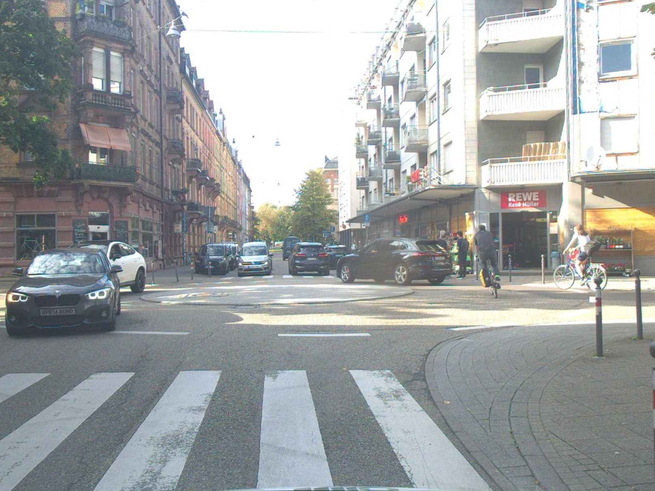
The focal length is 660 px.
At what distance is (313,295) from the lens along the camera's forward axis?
1722 cm

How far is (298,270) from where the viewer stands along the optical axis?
111ft

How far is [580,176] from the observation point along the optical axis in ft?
79.8

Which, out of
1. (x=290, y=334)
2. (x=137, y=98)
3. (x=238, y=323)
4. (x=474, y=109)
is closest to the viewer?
(x=290, y=334)

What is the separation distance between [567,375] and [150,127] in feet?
122

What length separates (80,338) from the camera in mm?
10430

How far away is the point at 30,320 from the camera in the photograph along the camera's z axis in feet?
35.7

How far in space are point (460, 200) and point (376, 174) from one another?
23.2 meters

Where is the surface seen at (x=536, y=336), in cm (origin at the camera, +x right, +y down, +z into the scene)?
(324, 134, 1036)

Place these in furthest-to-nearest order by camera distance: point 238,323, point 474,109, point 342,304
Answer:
1. point 474,109
2. point 342,304
3. point 238,323

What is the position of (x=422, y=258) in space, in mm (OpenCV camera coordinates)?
(3149, 419, 21999)

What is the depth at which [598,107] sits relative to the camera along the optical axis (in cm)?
2562

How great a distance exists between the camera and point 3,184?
3181 centimetres

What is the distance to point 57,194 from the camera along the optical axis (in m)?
32.0

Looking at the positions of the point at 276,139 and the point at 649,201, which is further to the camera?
the point at 276,139

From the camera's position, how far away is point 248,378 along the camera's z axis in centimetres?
733

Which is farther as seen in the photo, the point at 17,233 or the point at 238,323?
the point at 17,233

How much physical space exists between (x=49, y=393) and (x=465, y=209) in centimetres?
2519

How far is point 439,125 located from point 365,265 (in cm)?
1109

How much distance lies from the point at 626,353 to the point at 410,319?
478cm

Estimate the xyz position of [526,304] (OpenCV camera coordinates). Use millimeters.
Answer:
(4493, 1276, 15056)

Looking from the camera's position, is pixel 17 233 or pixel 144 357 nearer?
pixel 144 357

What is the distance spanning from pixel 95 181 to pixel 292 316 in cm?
2204
